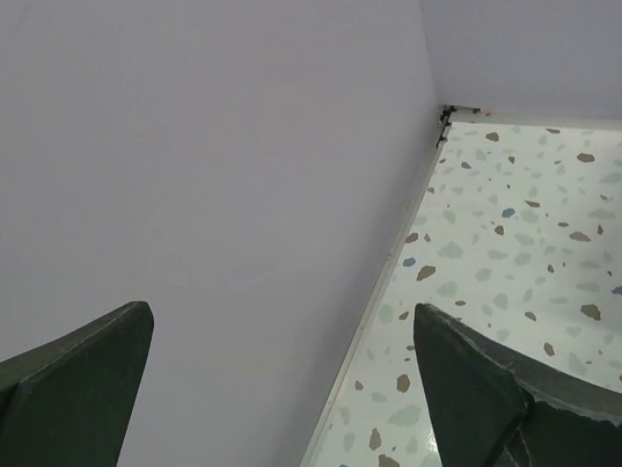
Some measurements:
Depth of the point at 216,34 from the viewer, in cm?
~29.8 cm

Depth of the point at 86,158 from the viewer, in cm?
~23.9 cm

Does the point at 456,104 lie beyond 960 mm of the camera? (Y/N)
N

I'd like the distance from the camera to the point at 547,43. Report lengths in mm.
~542 mm

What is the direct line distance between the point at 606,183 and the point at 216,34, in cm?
~46.8 cm

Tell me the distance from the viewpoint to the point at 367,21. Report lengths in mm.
~464 mm

